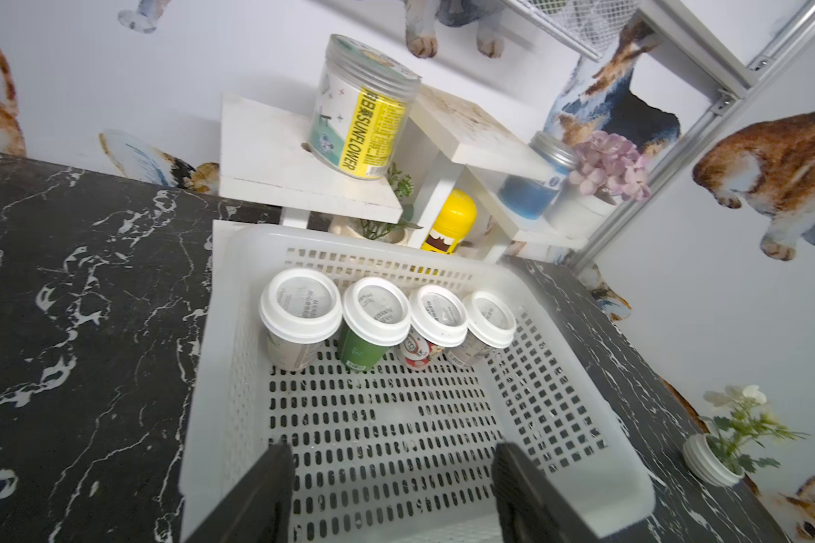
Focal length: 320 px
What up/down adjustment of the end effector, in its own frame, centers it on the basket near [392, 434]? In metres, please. down: 0.177 metres
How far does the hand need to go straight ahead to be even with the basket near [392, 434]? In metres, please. 0.151 metres
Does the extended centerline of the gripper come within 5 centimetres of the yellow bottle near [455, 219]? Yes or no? no
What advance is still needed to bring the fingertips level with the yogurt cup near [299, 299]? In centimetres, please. 18.8 centimetres
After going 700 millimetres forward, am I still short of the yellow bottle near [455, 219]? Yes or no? no
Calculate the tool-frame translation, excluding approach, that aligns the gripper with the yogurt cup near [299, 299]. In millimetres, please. left: 87 millimetres / down: 57 millimetres
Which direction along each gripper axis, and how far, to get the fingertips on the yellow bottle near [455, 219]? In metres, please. right: 0.080 metres / down: 0.039 metres / forward: 0.356 metres
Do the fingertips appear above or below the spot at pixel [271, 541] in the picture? above
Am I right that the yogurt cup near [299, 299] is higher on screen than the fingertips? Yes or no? yes
